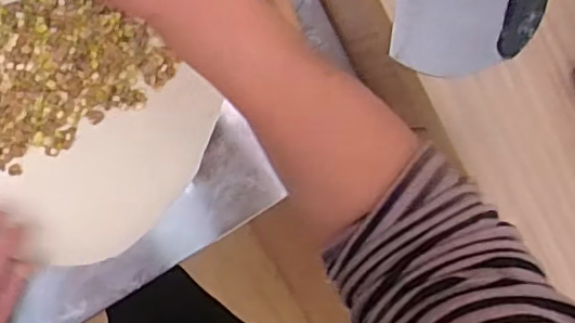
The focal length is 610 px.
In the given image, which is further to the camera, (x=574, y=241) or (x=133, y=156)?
(x=574, y=241)

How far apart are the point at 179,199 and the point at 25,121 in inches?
5.42

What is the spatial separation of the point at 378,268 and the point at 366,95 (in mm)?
95

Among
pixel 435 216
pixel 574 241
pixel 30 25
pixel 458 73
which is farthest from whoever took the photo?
pixel 574 241

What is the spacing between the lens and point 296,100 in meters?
0.334

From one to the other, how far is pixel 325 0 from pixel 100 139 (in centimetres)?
22.9

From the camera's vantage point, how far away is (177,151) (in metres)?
0.493

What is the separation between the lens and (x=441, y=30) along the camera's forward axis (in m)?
0.472

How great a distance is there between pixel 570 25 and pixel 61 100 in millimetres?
414

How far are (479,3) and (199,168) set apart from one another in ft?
0.824

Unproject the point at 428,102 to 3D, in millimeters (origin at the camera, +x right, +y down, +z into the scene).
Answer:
(105, -46, 481)

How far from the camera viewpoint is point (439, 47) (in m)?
0.473

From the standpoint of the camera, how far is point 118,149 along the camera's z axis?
47.4 centimetres

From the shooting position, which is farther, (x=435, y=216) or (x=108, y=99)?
(x=108, y=99)

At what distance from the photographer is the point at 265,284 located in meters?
1.404

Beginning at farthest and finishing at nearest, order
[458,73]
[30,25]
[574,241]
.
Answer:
[574,241] → [458,73] → [30,25]

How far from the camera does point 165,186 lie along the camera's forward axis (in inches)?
19.42

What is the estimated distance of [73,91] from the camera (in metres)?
0.453

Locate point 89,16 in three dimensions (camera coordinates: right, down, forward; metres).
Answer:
(-0.155, -0.113, 0.456)

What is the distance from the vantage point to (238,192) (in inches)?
20.46

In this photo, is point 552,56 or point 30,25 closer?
point 30,25

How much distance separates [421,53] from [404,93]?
4.7cm

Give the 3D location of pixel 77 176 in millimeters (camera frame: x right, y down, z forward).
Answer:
(-165, 12, 462)
